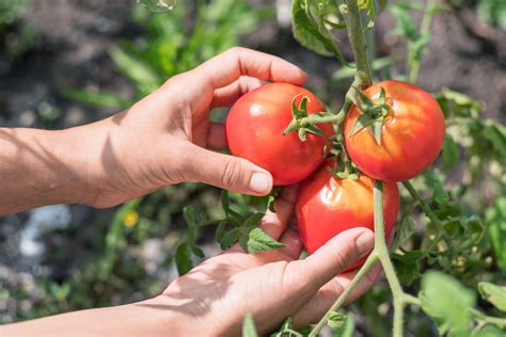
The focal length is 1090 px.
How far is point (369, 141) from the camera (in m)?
0.700
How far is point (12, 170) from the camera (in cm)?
82.4
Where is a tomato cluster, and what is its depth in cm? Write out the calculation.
Pixel: (363, 145)
Endpoints: (231, 151), (440, 149)
Span in the image = sqrt((440 - 231)^2 + (151 - 149)^2) = 209 px
Physical span: about 14.4 cm
Depth = focal length * physical span / span in the image = 1090 * 14.4 / 209 = 75.1 cm
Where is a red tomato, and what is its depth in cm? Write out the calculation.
Pixel: (340, 207)
Endpoints: (296, 213), (398, 197)
Span in the image = sqrt((398 - 296)^2 + (213 - 197)^2) = 103 px
Physical span: about 7.2 cm
Depth = focal length * physical span / span in the image = 1090 * 7.2 / 103 = 76.2 cm
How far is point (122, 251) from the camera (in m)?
1.103
